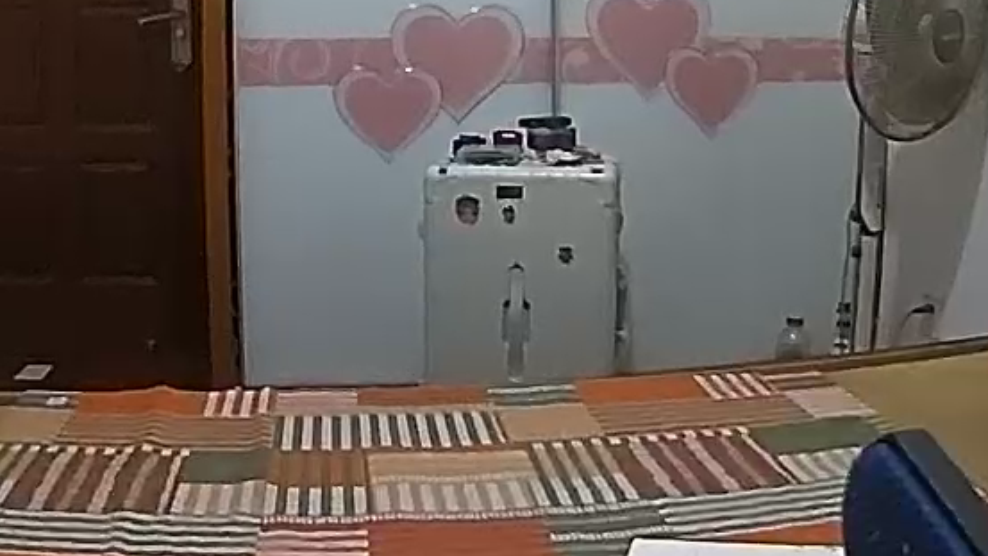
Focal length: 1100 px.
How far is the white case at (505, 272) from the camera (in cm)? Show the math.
Physical span ~ 36.1 cm
Endpoints: (424, 274), (619, 271)
Span in pixels = sqrt((619 - 424)**2 + (274 - 271)**2) = 195 px
Depth = focal length * physical span / span in pixels = 1100 * 36.1 / 195 = 203.6 cm
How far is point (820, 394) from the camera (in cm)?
144.2
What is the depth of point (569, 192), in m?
1.988
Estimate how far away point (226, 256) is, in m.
2.326
